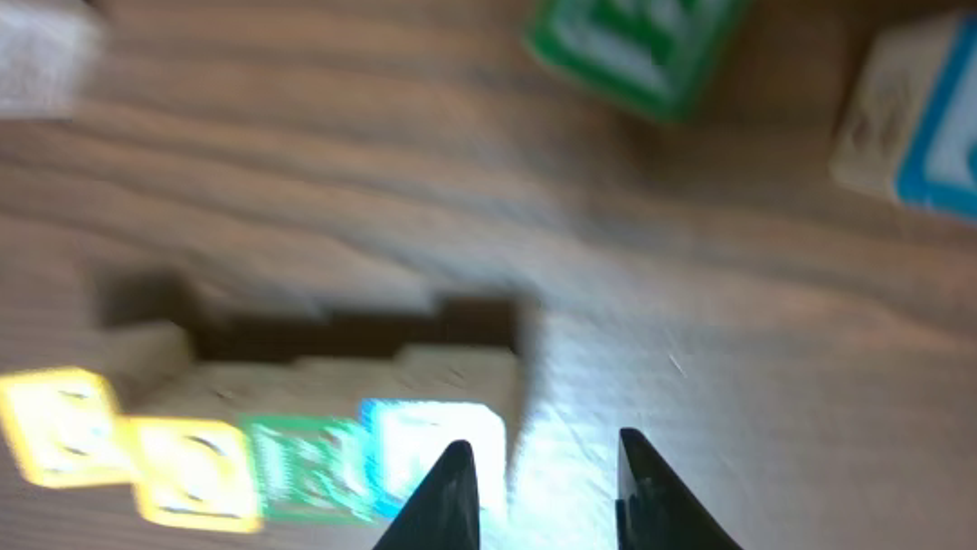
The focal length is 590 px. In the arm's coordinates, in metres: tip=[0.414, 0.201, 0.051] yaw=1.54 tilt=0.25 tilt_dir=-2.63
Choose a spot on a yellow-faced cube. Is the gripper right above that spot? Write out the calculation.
Yellow-faced cube: at (196, 491)
Going straight down, the gripper lands at: (560, 359)
Error right in the image ≈ -0.085 m
Error up in the image ≈ -0.028 m
Image right, in the arm's axes = (cos(yaw), sin(yaw)) = (cos(1.54), sin(1.54)) = (0.031, 1.000)
Image up, in the arm's axes = (-sin(yaw), cos(yaw)) = (-1.000, 0.031)
Move = error right * image right + error up * image up = -0.085 * (0.031, 1.000) + (-0.028) * (-1.000, 0.031) = (0.025, -0.086) m
Target = tip + move = (0.414, 0.201) + (0.025, -0.086) = (0.439, 0.115) m
Distance to move = sqrt(0.025^2 + (-0.086)^2) = 0.090 m
Lined up (within 0.02 m)? 0.090 >= 0.02, so no
